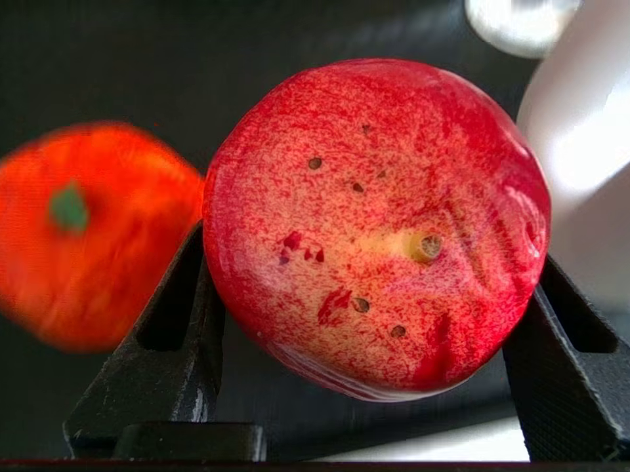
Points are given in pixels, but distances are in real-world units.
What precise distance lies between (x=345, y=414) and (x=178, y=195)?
0.103 meters

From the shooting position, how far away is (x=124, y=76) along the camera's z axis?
213 millimetres

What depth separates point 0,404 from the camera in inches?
7.13

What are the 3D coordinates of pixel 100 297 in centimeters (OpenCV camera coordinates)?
(-7.0, 2.0, 14.1)

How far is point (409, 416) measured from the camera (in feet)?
0.530

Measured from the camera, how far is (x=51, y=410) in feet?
0.586

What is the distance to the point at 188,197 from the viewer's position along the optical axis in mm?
153

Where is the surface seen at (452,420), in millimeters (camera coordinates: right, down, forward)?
(53, 70, 161)

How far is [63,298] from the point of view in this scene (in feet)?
0.461

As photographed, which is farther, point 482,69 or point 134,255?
point 482,69

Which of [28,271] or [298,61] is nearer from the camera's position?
[28,271]

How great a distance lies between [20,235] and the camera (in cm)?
14.2

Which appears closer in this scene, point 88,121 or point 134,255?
point 134,255

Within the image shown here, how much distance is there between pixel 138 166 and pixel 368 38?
5.12 inches

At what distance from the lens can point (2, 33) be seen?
22.5 cm

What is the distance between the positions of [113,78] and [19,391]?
0.150 metres

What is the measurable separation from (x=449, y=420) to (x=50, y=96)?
23.6cm
